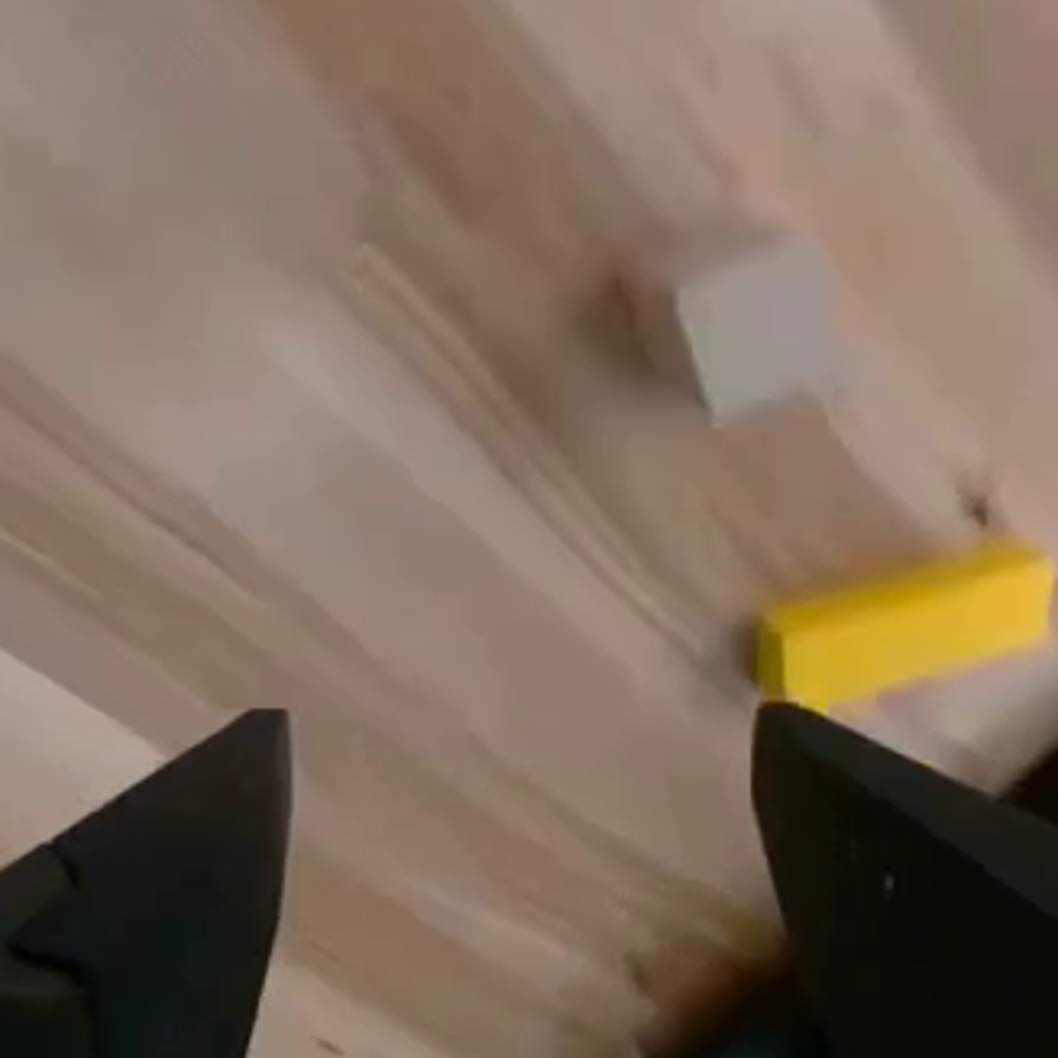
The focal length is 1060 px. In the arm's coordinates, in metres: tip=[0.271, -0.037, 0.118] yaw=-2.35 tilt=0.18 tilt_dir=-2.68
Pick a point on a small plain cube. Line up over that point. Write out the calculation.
Small plain cube: at (758, 328)
Going straight down, the gripper lands at: (382, 413)
Gap right in the image: about 0.073 m
Gap up in the image: about 0.020 m
Image right, in the arm's axes = (cos(yaw), sin(yaw)) = (cos(-2.35), sin(-2.35)) = (-0.703, -0.711)
Image up, in the arm's axes = (-sin(yaw), cos(yaw)) = (0.711, -0.703)
Move = gap right * image right + gap up * image up = 0.073 * (-0.703, -0.711) + 0.020 * (0.711, -0.703) = (-0.037, -0.066) m
Target = tip + move = (0.271, -0.037) + (-0.037, -0.066) = (0.234, -0.103) m
Length of the move = sqrt((-0.037)^2 + (-0.066)^2) = 0.076 m
Lined up before the move (within 0.02 m)? 0.076 >= 0.02, so no
